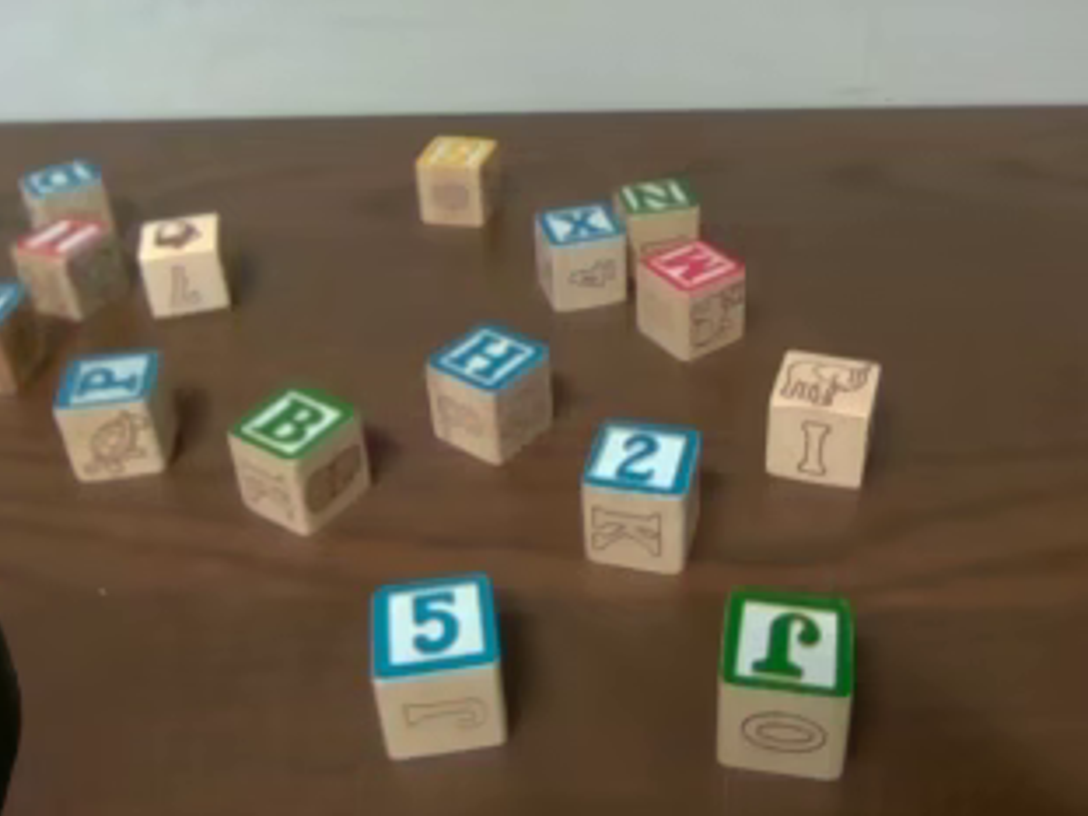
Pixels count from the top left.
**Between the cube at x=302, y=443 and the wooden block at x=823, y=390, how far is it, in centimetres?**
15.8 cm

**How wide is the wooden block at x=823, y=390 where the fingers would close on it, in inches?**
1.1 in

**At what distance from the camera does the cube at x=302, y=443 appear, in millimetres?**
336 mm

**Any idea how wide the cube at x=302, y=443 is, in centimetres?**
4.4 cm

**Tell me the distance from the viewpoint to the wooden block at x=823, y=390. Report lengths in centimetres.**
34.8 cm

